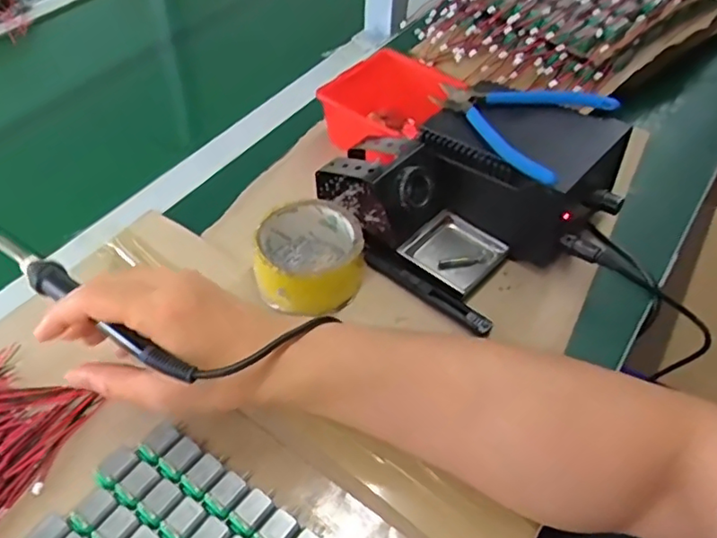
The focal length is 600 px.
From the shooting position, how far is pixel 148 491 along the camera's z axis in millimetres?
361

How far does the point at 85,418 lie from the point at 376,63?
453 millimetres

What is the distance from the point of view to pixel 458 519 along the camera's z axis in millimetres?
379

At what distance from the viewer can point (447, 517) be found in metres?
0.380

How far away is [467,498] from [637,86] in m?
0.671

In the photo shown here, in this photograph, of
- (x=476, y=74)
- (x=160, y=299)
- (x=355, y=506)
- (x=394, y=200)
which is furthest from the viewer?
(x=476, y=74)

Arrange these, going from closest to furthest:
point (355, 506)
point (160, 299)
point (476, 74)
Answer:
point (160, 299) → point (355, 506) → point (476, 74)

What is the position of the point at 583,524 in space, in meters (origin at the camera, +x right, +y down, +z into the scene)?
(0.131, 0.149, 0.359)

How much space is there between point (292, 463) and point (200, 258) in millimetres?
206

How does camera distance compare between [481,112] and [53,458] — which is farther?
[481,112]

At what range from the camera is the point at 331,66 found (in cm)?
74.3

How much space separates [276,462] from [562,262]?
0.279 meters

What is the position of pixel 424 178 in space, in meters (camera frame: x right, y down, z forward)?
(0.054, -0.076, 0.503)

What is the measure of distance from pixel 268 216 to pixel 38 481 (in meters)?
0.253

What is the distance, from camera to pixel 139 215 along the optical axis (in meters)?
0.541

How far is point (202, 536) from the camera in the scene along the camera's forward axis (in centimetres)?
34.7

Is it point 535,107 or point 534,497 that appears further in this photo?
point 535,107

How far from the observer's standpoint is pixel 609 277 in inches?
19.38

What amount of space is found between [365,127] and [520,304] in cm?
21.3

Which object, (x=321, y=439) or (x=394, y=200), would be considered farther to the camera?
(x=394, y=200)

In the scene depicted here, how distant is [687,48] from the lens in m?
0.774

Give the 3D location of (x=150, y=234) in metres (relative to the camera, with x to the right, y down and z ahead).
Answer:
(-0.188, -0.031, 0.526)

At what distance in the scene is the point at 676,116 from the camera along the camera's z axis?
2.207ft
